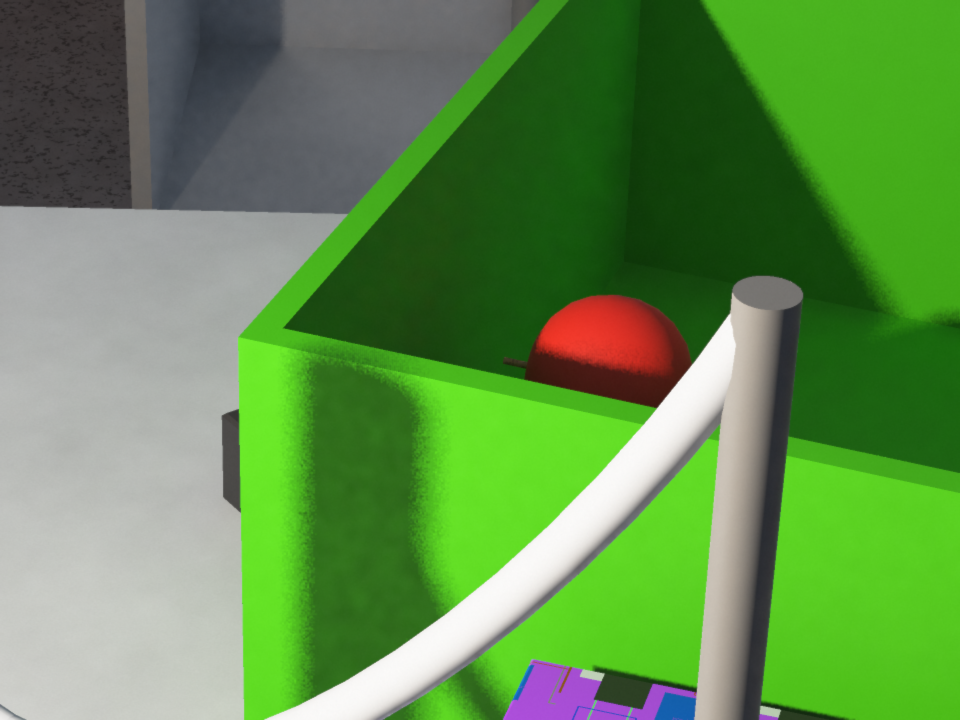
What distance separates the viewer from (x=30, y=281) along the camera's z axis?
3.993ft

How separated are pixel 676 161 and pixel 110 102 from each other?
2.385 m

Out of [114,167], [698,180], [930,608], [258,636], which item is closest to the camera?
[930,608]

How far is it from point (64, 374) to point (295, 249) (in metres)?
0.145

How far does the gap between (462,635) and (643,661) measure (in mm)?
265

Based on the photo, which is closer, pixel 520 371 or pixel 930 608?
pixel 930 608

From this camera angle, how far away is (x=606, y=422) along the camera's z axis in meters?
0.812

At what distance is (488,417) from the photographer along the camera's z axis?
826 millimetres

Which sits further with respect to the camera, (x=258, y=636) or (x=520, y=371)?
(x=520, y=371)

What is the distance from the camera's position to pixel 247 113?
2.017m

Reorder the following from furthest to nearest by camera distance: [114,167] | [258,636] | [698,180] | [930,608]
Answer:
[114,167]
[698,180]
[258,636]
[930,608]

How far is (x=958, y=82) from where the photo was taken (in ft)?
3.761

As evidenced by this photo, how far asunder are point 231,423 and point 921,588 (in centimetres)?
33.4

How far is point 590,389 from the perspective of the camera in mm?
945

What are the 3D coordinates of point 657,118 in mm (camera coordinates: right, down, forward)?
(77, -105, 1203)

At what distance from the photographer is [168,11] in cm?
190.0

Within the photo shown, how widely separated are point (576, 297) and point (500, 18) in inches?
37.73

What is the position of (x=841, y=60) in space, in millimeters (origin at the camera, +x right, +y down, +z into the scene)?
(151, -125, 1160)

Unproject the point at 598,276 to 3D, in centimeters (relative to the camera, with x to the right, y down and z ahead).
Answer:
(5.2, -3.6, 120.6)

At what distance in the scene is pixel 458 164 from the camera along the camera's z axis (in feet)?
3.229

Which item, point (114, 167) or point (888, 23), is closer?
point (888, 23)

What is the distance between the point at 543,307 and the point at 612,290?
96mm

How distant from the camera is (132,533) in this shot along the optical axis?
105.2cm
